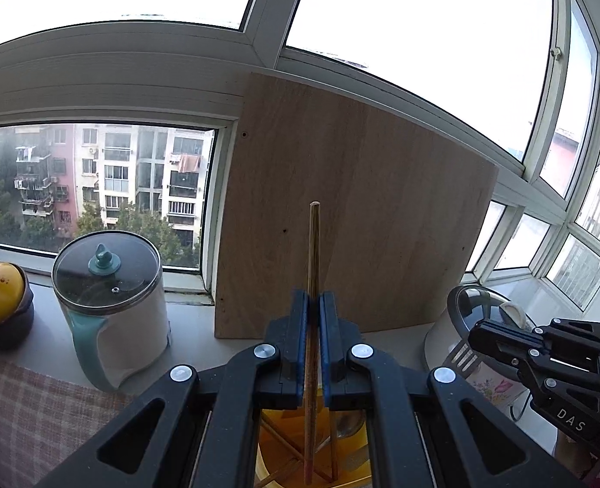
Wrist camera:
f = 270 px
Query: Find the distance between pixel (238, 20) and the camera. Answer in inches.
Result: 10.6
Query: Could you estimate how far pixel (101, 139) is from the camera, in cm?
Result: 33.0
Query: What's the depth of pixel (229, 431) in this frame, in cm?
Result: 5.1
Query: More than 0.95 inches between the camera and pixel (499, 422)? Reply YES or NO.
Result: YES
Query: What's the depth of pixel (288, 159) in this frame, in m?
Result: 0.340
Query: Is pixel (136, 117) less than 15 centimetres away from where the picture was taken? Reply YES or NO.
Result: NO
